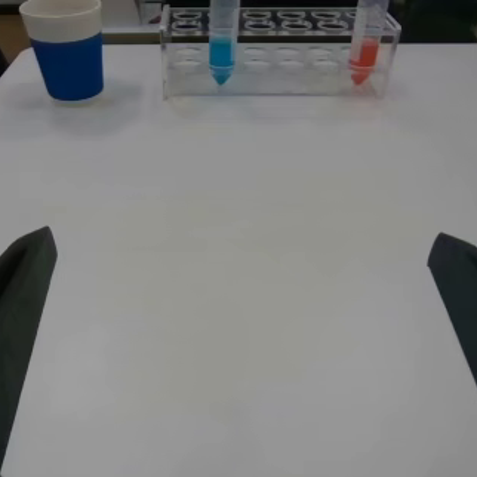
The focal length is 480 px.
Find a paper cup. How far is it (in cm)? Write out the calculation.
Position in the image: (62, 21)
Opposite edges: (34, 50), (101, 49)
Apparent span = √((101 − 34)² + (50 − 49)²) = 67 px
True span ≈ 6.4 cm
Distance from the camera = focal length × true span ÷ apparent span = 480 × 6.4 ÷ 67 = 45.9 cm
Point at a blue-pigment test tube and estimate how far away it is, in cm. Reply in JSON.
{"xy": [219, 67], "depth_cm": 49.1}
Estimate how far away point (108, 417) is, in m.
0.249
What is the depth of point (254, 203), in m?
0.380
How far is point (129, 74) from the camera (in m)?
0.556
